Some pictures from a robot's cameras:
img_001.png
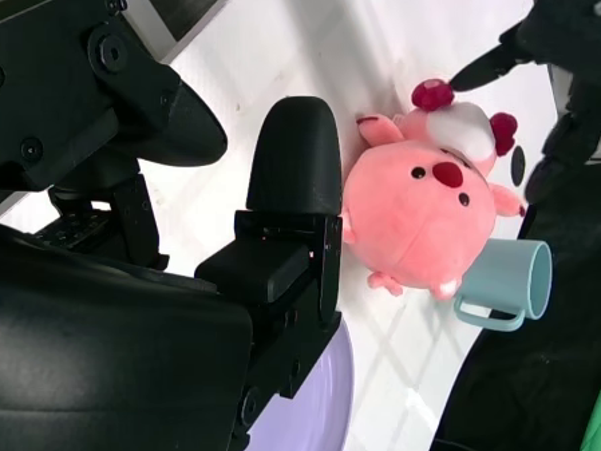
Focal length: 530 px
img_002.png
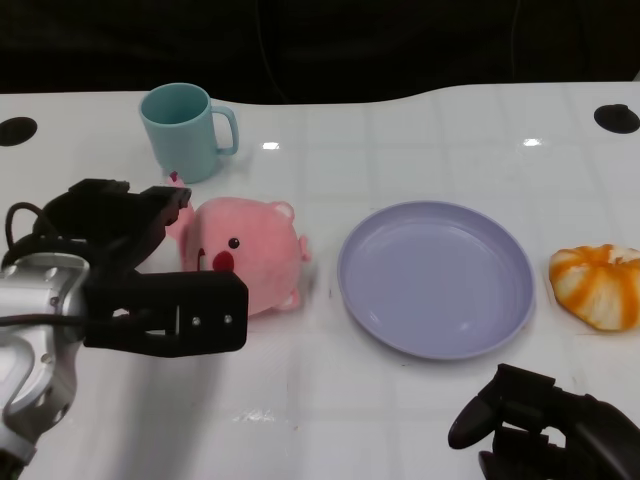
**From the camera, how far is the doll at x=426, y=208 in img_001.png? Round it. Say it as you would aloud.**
Forty centimetres.

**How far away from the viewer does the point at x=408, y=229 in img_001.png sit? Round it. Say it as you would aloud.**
Forty centimetres.

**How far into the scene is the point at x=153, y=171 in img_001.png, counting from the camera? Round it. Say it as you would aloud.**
Thirty-one centimetres.

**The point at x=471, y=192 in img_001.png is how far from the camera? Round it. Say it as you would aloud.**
Forty-two centimetres.

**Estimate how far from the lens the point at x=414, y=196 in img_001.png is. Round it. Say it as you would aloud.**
Forty centimetres.

